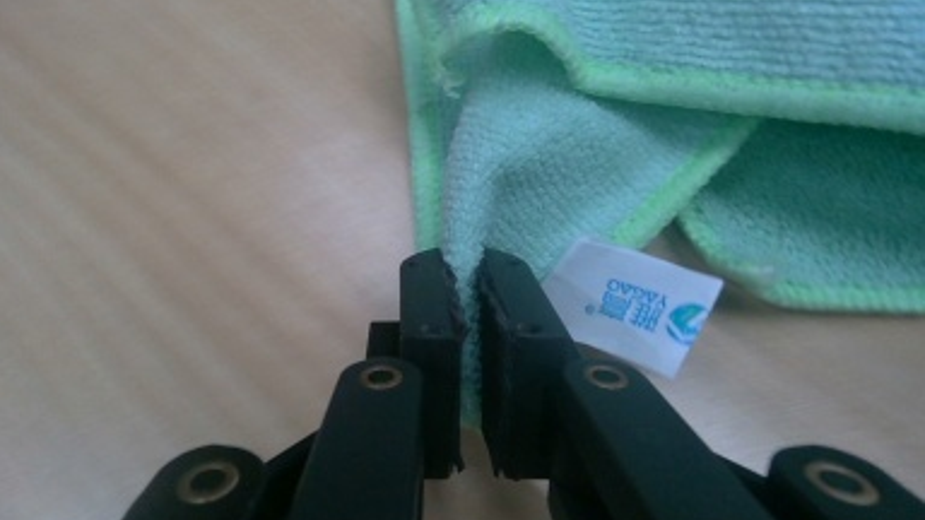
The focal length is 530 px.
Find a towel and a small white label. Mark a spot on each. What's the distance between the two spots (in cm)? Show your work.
Towel: at (632, 99), depth ~ 9.6 cm
Small white label: at (632, 302), depth ~ 9.0 cm
Gap in the image plane ~ 3.7 cm
Depth gap = 9.6 - 9.0 = 0.6 cm
Distance = sqrt(gap in the image plane**2 + depth gap**2) = sqrt(3.7**2 + 0.6**2) = 3.7 cm
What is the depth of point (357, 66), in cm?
15.0
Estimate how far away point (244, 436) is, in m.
0.110
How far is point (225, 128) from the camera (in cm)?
14.5
